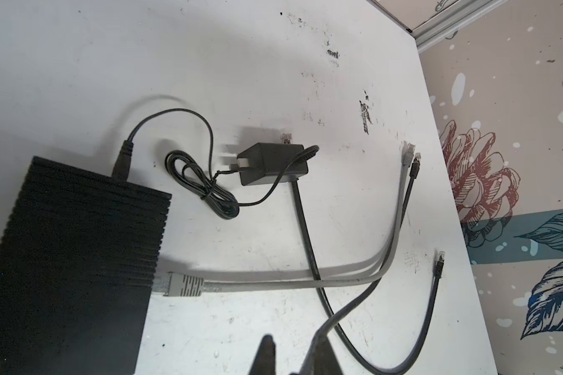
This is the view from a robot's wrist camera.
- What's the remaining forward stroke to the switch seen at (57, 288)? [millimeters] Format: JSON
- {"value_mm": 35}
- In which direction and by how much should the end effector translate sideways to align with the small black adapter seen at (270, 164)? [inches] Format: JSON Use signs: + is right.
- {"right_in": -0.6}
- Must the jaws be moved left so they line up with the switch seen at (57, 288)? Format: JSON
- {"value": true}
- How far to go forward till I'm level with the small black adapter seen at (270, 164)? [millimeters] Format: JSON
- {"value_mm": 142}
